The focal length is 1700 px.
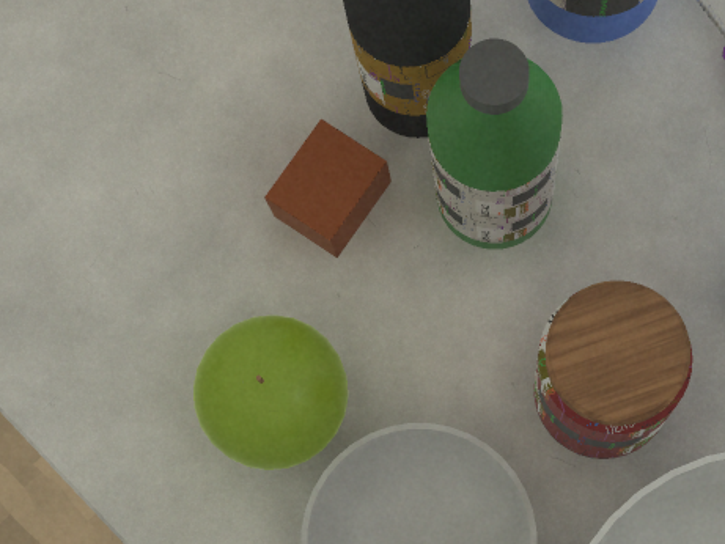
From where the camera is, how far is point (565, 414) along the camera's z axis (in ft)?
2.545

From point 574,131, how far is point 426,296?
4.76 inches

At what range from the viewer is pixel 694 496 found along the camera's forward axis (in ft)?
2.839

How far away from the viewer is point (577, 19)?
896mm

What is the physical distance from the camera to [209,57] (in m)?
0.942

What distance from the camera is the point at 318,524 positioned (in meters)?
0.859

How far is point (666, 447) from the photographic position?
876 millimetres

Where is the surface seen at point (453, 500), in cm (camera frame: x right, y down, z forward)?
(4.7, 11.8, 87.4)

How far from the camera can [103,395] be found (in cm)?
90.5

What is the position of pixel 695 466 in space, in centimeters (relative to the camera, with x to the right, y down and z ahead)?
(14.9, 8.7, 75.9)

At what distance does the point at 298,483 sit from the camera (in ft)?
2.908

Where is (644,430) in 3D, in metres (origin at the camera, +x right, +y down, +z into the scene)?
(0.129, 0.072, 0.775)

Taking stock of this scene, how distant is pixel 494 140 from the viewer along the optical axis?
0.752 m
